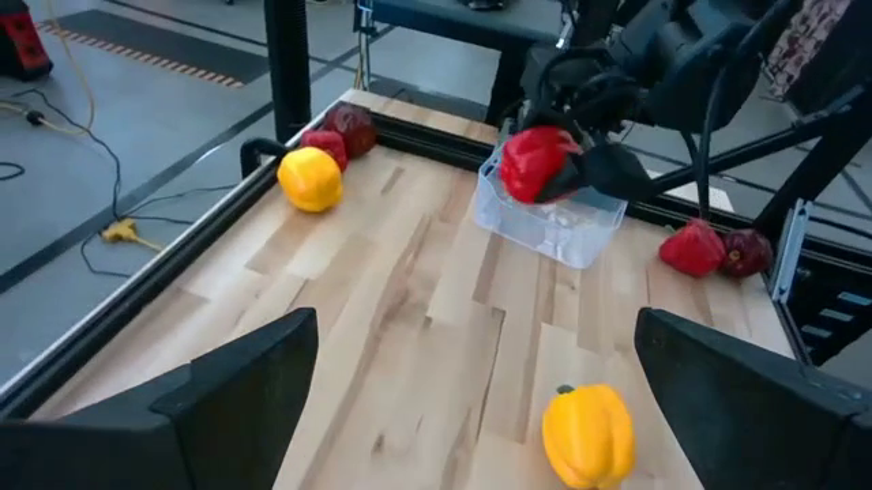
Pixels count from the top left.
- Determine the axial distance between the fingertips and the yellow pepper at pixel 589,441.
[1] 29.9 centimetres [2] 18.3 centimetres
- 2
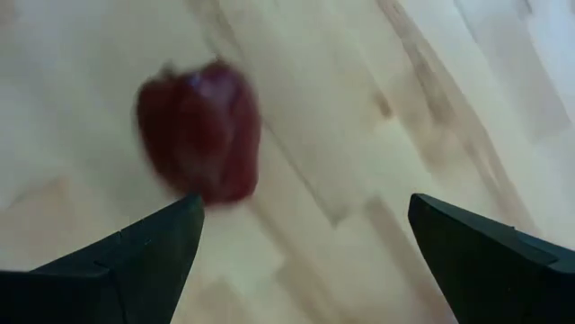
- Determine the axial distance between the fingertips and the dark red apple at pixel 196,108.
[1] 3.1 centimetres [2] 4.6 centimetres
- 2
